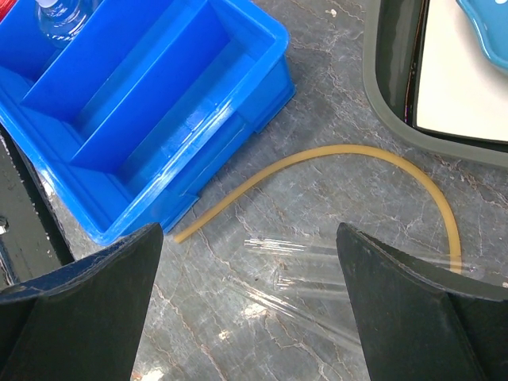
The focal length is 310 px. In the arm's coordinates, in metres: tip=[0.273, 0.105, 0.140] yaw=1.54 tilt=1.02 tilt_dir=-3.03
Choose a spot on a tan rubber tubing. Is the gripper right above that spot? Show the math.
Tan rubber tubing: pixel (341, 148)
Spot straight below the gripper: (283, 235)
Error right in the picture ≈ 0.053 m
Error up in the picture ≈ 0.074 m
Picture right, in the arm's axes = (cos(yaw), sin(yaw)) = (cos(1.54), sin(1.54)) = (0.031, 1.000)
Picture up, in the arm's axes = (-sin(yaw), cos(yaw)) = (-1.000, 0.031)
Move = error right × picture right + error up × picture up = 0.053 × (0.031, 1.000) + 0.074 × (-1.000, 0.031) = (-0.072, 0.055) m
Goal = tip + move = (0.273, 0.105) + (-0.072, 0.055) = (0.201, 0.160) m
Distance to move = √((-0.072)² + 0.055²) = 0.091 m
Lined up (within 0.02 m)? 0.091 ≥ 0.02, so no
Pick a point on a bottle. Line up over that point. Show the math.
Bottle: pixel (62, 19)
Spot straight below the gripper: (283, 235)
Error right in the picture ≈ -0.190 m
Error up in the picture ≈ 0.195 m
Picture right, in the arm's axes = (cos(yaw), sin(yaw)) = (cos(1.54), sin(1.54)) = (0.031, 1.000)
Picture up, in the arm's axes = (-sin(yaw), cos(yaw)) = (-1.000, 0.031)
Move = error right × picture right + error up × picture up = -0.190 × (0.031, 1.000) + 0.195 × (-1.000, 0.031) = (-0.201, -0.184) m
Goal = tip + move = (0.273, 0.105) + (-0.201, -0.184) = (0.072, -0.079) m
Distance to move = √((-0.201)² + (-0.184)²) = 0.273 m
Already lined up (within 0.02 m)? 0.273 ≥ 0.02, so no
